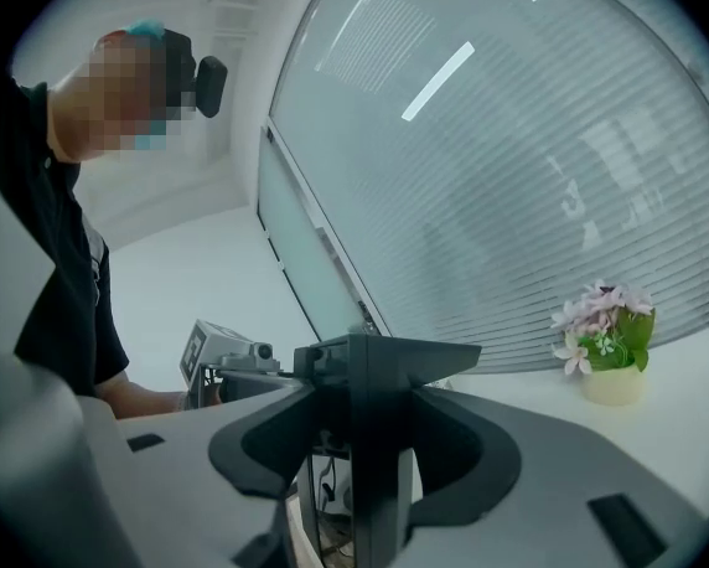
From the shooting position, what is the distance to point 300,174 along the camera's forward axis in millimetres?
830

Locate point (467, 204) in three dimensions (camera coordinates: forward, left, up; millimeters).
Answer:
(372, -258, 186)

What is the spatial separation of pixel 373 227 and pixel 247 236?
1466 mm

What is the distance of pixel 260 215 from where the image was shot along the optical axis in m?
1.625

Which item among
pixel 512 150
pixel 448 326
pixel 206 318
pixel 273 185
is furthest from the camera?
pixel 206 318

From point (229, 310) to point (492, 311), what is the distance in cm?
166.0

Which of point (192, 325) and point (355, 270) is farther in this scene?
point (192, 325)

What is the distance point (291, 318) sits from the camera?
61.34 inches

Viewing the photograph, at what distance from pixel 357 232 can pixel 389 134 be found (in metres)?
0.350

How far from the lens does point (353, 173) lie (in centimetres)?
59.9

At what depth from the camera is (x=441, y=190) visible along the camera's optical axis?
40.6cm

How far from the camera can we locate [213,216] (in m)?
1.526

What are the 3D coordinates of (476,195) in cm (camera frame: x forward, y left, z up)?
(34.9, -26.8, 19.9)

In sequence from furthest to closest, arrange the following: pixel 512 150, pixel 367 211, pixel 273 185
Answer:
pixel 273 185, pixel 367 211, pixel 512 150

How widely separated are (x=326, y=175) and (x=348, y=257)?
1.165 ft

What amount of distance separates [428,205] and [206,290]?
5.443 feet

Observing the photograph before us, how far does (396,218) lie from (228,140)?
255.3cm

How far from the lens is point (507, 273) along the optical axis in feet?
1.165

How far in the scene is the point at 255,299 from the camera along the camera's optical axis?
147.4 cm

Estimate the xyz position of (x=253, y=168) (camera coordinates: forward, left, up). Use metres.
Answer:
(1.278, 0.814, 0.935)

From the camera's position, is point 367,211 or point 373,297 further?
point 373,297

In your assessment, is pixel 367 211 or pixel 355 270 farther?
pixel 355 270

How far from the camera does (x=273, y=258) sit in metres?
1.641
